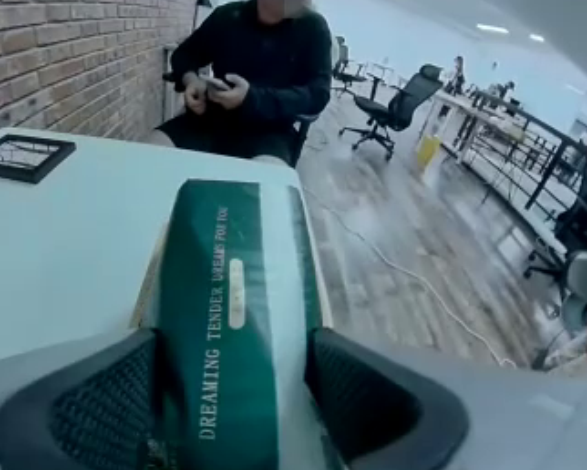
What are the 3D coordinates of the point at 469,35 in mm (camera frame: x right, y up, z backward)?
(3126, 3165, -3653)

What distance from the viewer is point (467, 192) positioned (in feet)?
9.58

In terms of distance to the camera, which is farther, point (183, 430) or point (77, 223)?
point (77, 223)

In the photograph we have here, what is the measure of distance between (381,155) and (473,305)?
6.284ft

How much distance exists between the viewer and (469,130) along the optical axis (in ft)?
10.78

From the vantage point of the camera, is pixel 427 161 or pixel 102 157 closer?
pixel 102 157

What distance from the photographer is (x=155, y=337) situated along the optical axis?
8.8cm

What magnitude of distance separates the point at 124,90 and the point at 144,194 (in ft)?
3.62

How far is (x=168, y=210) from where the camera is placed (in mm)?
316

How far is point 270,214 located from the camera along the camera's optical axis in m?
0.12

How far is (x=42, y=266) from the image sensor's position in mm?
202

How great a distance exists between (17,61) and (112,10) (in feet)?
1.89

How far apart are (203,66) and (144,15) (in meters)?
0.59

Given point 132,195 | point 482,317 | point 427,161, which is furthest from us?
point 427,161

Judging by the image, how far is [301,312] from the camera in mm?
106

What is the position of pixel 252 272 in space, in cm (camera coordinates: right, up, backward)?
(-1.6, -1.5, -10.8)

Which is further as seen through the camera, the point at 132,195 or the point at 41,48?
the point at 41,48

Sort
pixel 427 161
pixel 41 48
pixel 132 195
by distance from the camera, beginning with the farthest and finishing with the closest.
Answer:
pixel 427 161 → pixel 41 48 → pixel 132 195

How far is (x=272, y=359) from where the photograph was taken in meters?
0.09

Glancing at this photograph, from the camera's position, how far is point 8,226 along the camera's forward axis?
8.24 inches

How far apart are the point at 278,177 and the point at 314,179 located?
169.2cm

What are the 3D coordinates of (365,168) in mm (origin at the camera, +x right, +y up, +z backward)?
(692, 614, -2562)

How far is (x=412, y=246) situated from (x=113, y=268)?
1840 mm
